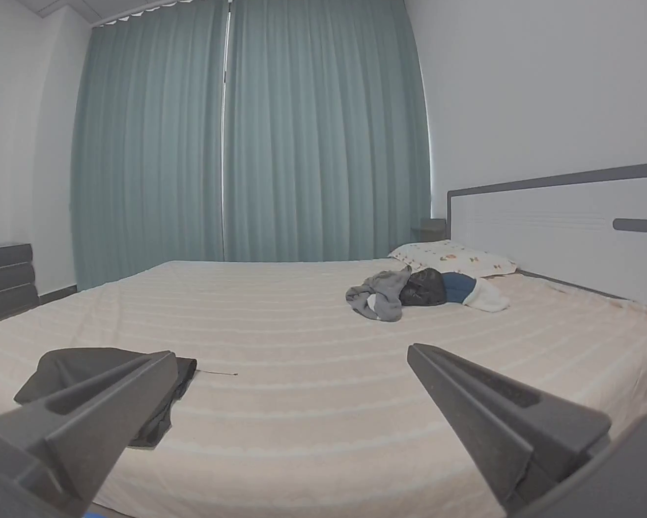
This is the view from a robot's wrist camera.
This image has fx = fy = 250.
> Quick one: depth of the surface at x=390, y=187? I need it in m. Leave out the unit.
1.98
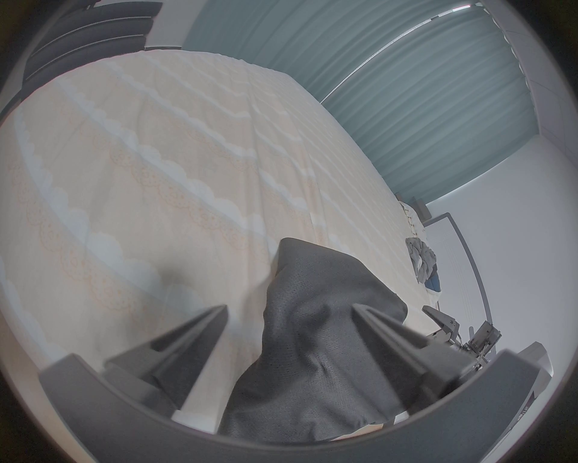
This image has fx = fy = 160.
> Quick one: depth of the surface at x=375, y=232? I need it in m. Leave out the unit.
0.38
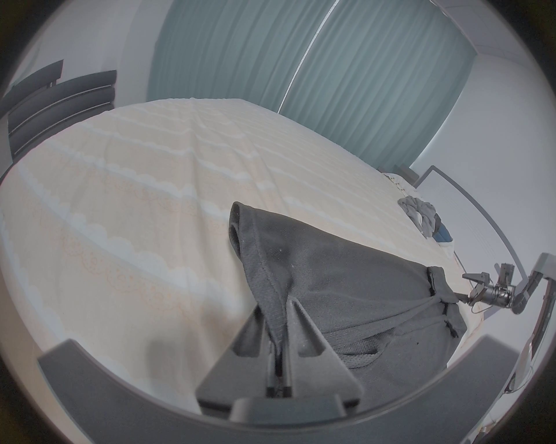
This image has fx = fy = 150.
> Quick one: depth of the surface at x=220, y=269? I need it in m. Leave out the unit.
0.11
